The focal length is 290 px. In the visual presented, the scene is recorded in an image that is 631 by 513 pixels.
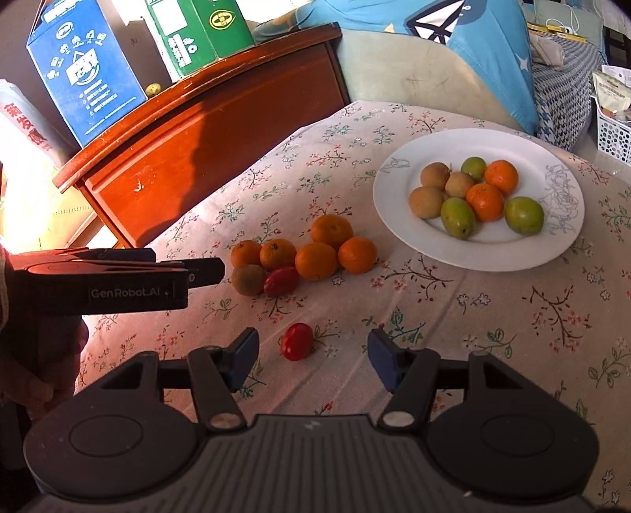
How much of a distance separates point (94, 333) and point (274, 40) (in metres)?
0.460

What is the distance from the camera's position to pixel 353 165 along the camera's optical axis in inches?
12.94

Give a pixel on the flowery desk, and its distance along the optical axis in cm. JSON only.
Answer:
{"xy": [454, 316], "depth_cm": 17.4}

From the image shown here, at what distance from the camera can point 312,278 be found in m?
0.221

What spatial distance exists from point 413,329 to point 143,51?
0.780m

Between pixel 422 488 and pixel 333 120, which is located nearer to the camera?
pixel 422 488

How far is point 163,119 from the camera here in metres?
0.320

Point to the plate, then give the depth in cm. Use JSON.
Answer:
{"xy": [398, 221], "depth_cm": 22.9}

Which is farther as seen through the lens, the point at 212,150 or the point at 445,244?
the point at 212,150

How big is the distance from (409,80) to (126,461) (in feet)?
1.561

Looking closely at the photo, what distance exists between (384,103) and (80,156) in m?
0.450

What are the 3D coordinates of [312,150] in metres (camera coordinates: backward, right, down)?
(-0.386, 0.001, -0.160)

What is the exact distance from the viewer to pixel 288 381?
181 millimetres

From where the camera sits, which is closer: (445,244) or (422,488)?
(422,488)

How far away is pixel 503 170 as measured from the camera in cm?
19.9

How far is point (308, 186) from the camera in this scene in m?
0.333

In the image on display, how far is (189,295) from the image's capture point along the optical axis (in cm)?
27.3

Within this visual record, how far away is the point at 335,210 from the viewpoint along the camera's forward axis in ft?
0.929

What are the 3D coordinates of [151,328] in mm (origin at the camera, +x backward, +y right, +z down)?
(-257, -159, 62)
